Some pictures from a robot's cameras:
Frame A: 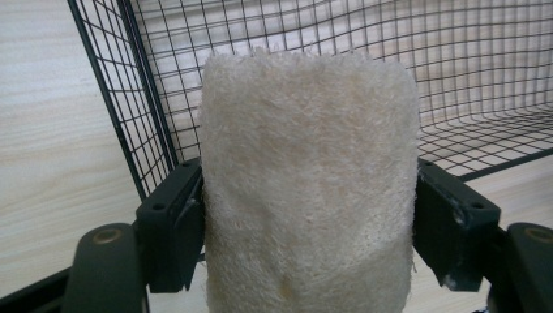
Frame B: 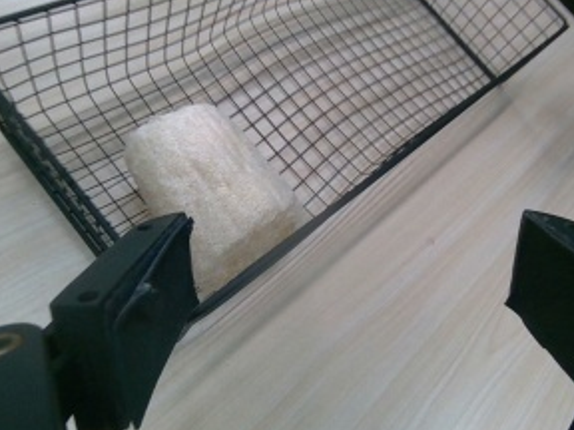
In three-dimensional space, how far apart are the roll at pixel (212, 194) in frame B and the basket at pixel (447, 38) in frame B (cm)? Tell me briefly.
Approximately 31.5 cm.
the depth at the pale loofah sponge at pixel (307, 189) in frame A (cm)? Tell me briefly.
Roughly 6.9 cm from the viewpoint.
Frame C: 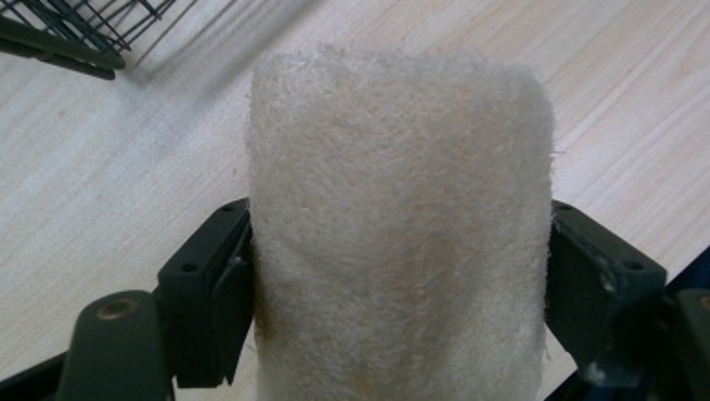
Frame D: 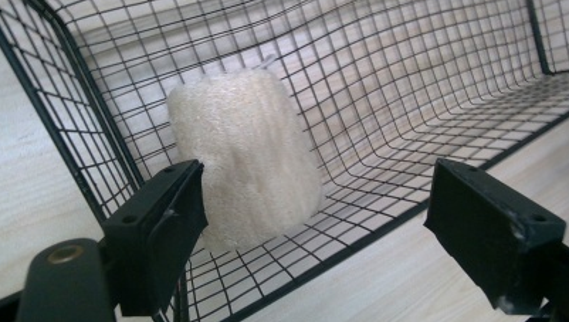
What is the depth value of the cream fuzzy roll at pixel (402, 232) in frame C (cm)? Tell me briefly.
Depth: 6.8 cm.
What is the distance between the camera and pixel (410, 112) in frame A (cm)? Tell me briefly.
About 7.3 cm from the camera.
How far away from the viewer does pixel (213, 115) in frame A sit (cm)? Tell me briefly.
Maybe 7.2 cm.
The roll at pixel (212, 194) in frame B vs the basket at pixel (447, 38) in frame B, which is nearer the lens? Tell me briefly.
The roll is the nearer one.
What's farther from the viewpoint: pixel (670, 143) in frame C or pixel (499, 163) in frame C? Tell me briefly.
Pixel (670, 143) in frame C, by depth.
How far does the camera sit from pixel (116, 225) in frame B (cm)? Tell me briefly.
Roughly 23.5 cm.
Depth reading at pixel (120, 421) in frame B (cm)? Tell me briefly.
6.9 cm.
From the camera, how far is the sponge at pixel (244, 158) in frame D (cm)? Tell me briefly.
Around 13.2 cm.
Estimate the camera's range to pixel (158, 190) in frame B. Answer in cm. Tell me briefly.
The camera is 20.2 cm from pixel (158, 190) in frame B.
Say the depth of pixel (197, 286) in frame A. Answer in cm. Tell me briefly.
About 22.9 cm.
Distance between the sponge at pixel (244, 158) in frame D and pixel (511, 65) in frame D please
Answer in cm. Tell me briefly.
roughly 27.6 cm
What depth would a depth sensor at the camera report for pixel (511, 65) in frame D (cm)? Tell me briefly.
Somewhere near 27.3 cm.
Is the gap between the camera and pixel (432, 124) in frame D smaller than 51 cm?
yes
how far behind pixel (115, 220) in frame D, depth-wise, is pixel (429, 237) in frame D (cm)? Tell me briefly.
I'd say 18.4 cm.
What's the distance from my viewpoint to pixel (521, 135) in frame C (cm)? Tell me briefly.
Somewhere near 7.1 cm.
